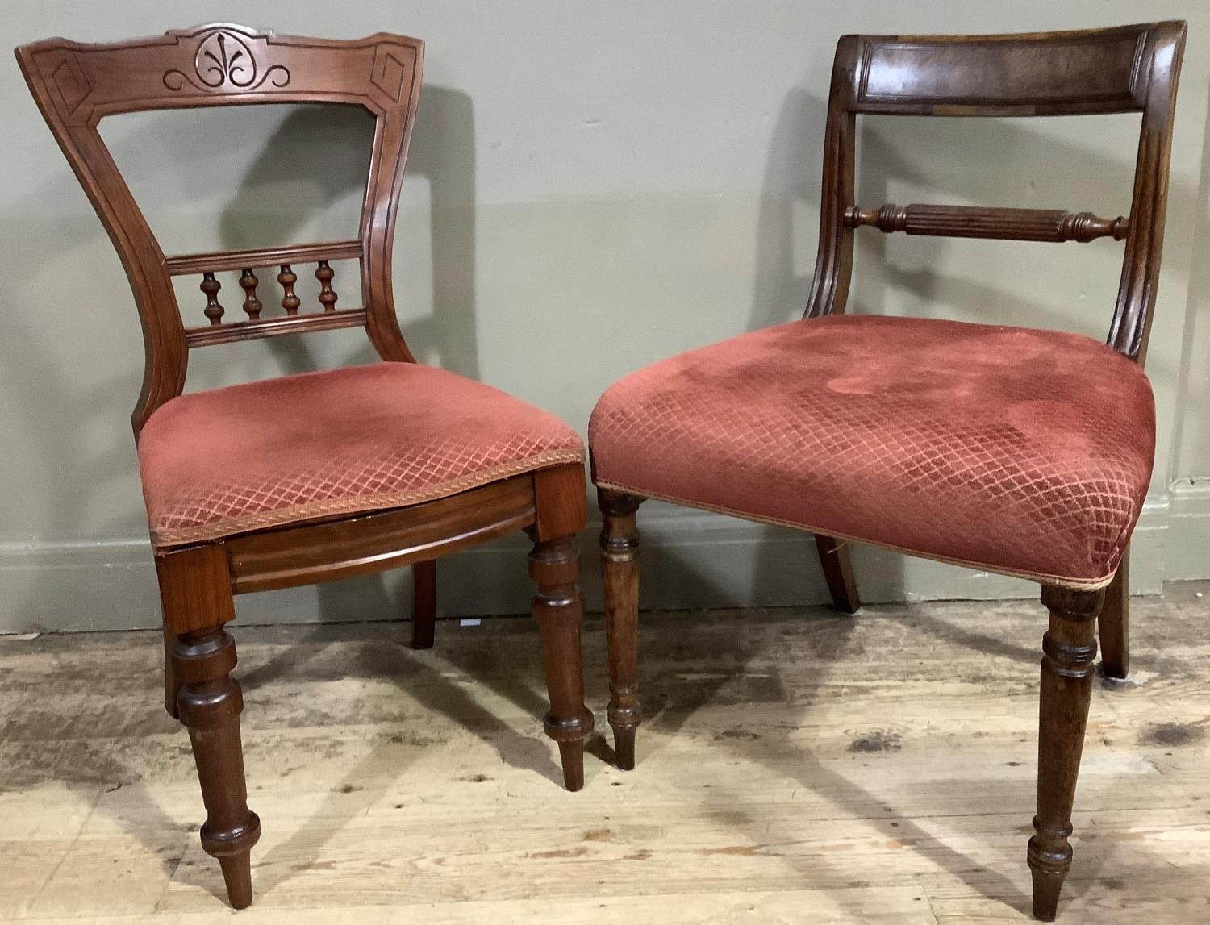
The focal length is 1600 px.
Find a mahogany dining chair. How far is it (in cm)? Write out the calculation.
Position in the image: (928, 391)
Opposite edges: (632, 765), (1061, 34)
Span in pixels = sqrt((1061 - 632)^2 + (765 - 34)^2) = 848 px
True span: about 76.4 cm
Depth = focal length * true span / span in pixels = 1600 * 76.4 / 848 = 144.2 cm
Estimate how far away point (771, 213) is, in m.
1.85
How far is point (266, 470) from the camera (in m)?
1.37
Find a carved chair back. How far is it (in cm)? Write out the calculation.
Position in the image: (231, 82)
Opposite edges: (50, 39), (409, 351)
Span in pixels = sqrt((409 - 50)^2 + (351 - 39)^2) = 476 px
True span: about 48.4 cm
Depth = focal length * true span / span in pixels = 1600 * 48.4 / 476 = 162.7 cm
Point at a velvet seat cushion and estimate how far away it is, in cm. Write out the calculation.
Position in the image: (898, 442)
Opposite edges: (593, 413), (1149, 461)
Span in pixels = sqrt((1149 - 593)^2 + (461 - 413)^2) = 558 px
True span: about 48.5 cm
Depth = focal length * true span / span in pixels = 1600 * 48.5 / 558 = 139.1 cm
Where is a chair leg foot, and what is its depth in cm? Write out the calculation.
Position in the image: (1060, 738)
Opposite edges: (1043, 919), (1074, 593)
Span in pixels = sqrt((1074 - 1043)^2 + (919 - 593)^2) = 327 px
True span: about 27.8 cm
Depth = focal length * true span / span in pixels = 1600 * 27.8 / 327 = 136.0 cm
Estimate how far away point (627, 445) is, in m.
1.47
